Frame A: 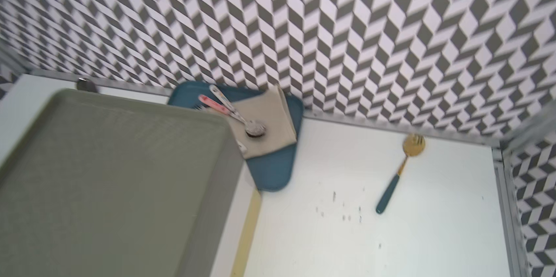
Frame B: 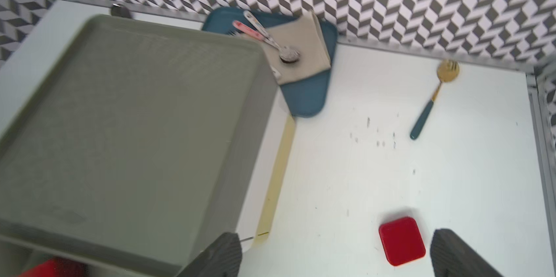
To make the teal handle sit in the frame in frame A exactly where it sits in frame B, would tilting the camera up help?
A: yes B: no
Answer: B
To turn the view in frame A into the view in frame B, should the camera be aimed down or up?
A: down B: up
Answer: A
